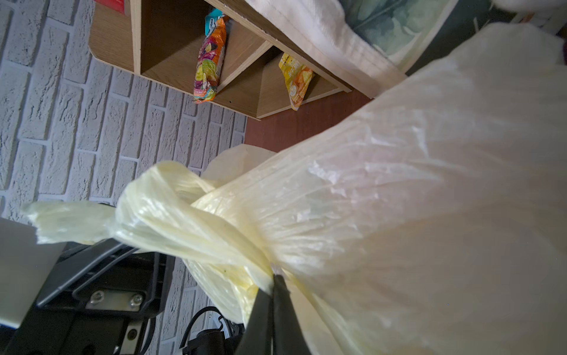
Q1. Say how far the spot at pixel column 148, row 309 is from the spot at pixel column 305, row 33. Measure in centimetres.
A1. 25.6 centimetres.

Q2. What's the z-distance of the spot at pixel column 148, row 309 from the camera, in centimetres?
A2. 13.7 centimetres.

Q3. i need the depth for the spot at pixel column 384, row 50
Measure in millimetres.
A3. 127 millimetres.

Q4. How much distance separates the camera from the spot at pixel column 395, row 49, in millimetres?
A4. 128 millimetres.

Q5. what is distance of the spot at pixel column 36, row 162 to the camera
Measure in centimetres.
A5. 47.0 centimetres.

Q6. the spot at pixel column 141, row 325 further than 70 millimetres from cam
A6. Yes.

